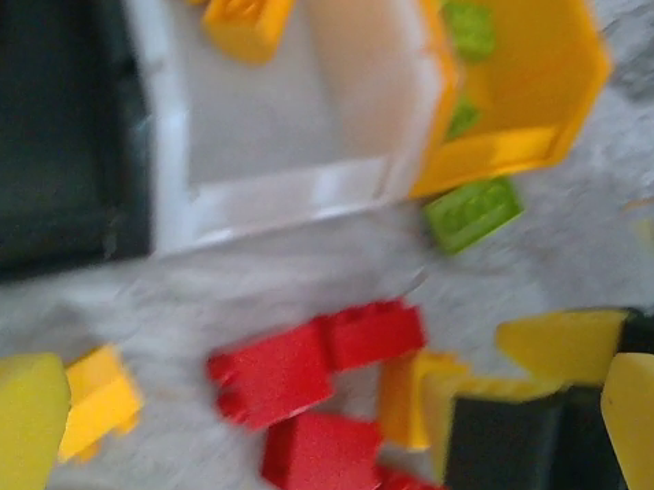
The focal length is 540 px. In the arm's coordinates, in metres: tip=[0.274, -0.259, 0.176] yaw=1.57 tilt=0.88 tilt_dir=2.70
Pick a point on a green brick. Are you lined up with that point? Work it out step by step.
Green brick: pixel (462, 216)
Going straight down, the gripper lands at: (164, 371)
Gap right in the picture ≈ 0.154 m
Gap up in the picture ≈ 0.082 m
Picture right, in the arm's axes = (cos(yaw), sin(yaw)) = (cos(1.57), sin(1.57)) = (0.001, 1.000)
Picture up, in the arm's axes = (-sin(yaw), cos(yaw)) = (-1.000, 0.001)
Move = gap right * picture right + gap up * picture up = 0.154 * (0.001, 1.000) + 0.082 * (-1.000, 0.001) = (-0.082, 0.154) m
New position = tip + move = (0.274, -0.259) + (-0.082, 0.154) = (0.192, -0.105) m
Distance to move = sqrt((-0.082)^2 + 0.154^2) = 0.174 m
Lined up (within 0.02 m)? 0.174 >= 0.02, so no
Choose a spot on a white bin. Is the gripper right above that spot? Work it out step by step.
White bin: pixel (307, 136)
Going straight down, the gripper lands at: (164, 371)
Gap right in the picture ≈ 0.061 m
Gap up in the picture ≈ 0.116 m
Picture right, in the arm's axes = (cos(yaw), sin(yaw)) = (cos(1.57), sin(1.57)) = (0.001, 1.000)
Picture up, in the arm's axes = (-sin(yaw), cos(yaw)) = (-1.000, 0.001)
Move = gap right * picture right + gap up * picture up = 0.061 * (0.001, 1.000) + 0.116 * (-1.000, 0.001) = (-0.116, 0.061) m
New position = tip + move = (0.274, -0.259) + (-0.116, 0.061) = (0.158, -0.198) m
Distance to move = sqrt((-0.116)^2 + 0.061^2) = 0.131 m
Lined up (within 0.02 m)? 0.131 >= 0.02, so no
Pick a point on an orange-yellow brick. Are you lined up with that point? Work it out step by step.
Orange-yellow brick: pixel (252, 2)
Going straight down, the gripper lands at: (164, 371)
Gap right in the picture ≈ 0.018 m
Gap up in the picture ≈ 0.166 m
Picture right, in the arm's axes = (cos(yaw), sin(yaw)) = (cos(1.57), sin(1.57)) = (0.001, 1.000)
Picture up, in the arm's axes = (-sin(yaw), cos(yaw)) = (-1.000, 0.001)
Move = gap right * picture right + gap up * picture up = 0.018 * (0.001, 1.000) + 0.166 * (-1.000, 0.001) = (-0.166, 0.018) m
New position = tip + move = (0.274, -0.259) + (-0.166, 0.018) = (0.108, -0.241) m
Distance to move = sqrt((-0.166)^2 + 0.018^2) = 0.167 m
Lined up (within 0.02 m)? 0.167 >= 0.02, so no
